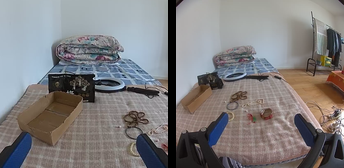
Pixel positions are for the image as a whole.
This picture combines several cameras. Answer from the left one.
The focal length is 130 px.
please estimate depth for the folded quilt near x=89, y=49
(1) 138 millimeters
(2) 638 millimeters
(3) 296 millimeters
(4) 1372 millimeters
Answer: (4)
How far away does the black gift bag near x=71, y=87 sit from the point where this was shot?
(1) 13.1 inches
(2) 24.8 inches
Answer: (2)
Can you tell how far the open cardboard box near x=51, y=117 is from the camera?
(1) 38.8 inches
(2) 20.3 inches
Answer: (2)
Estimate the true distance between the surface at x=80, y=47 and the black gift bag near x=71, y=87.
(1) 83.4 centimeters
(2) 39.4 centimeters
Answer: (1)
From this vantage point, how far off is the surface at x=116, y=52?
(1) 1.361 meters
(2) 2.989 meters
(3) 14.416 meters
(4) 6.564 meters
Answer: (1)
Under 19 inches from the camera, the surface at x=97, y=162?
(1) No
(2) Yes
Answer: (2)
